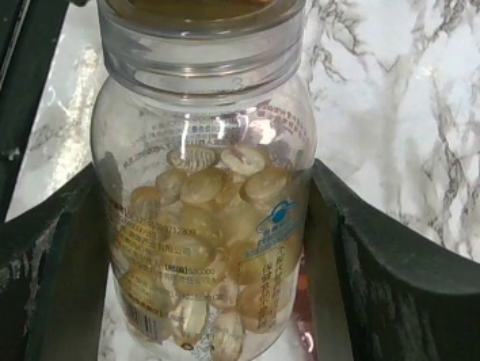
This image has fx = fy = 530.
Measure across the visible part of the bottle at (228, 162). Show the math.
Actual size: about 4.8 cm
Endpoints: (94, 162), (312, 162)
Apparent size = 312 - 94 = 218 px
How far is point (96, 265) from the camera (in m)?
0.12
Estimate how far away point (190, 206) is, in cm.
10.6
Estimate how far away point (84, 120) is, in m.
0.38
